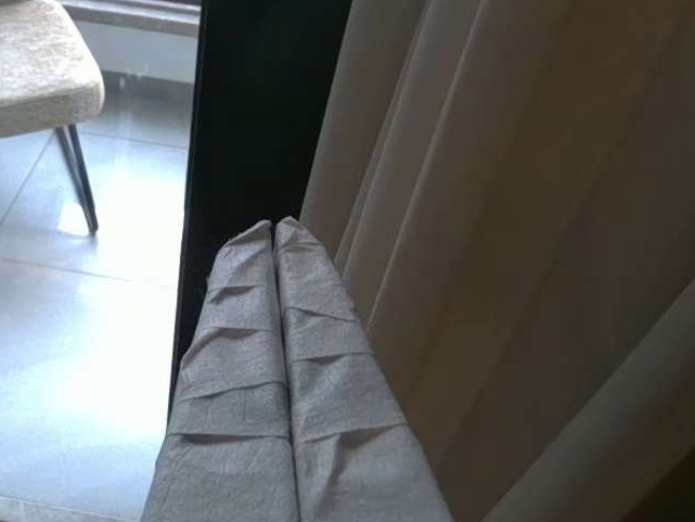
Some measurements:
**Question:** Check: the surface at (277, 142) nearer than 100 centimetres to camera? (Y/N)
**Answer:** Y

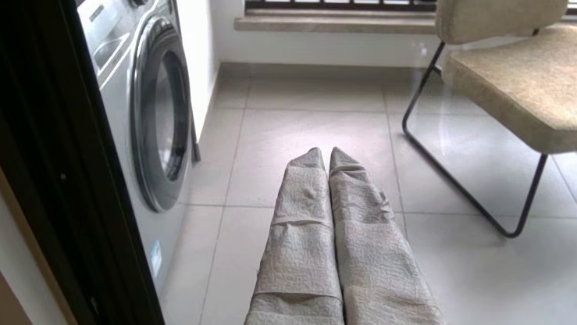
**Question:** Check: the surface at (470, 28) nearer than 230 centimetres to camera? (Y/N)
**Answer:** Y

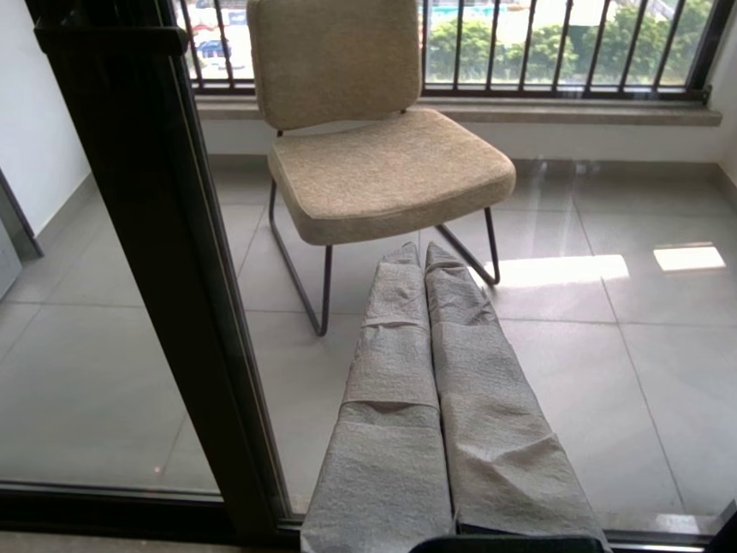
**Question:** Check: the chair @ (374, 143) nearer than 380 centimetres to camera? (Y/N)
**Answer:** Y

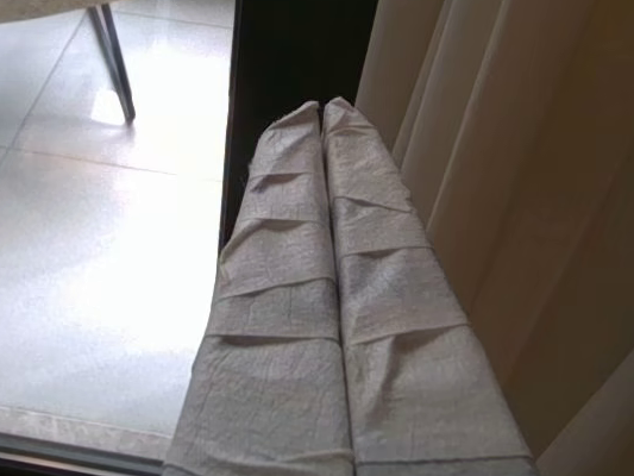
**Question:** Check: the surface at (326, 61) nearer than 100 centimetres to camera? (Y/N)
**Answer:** Y

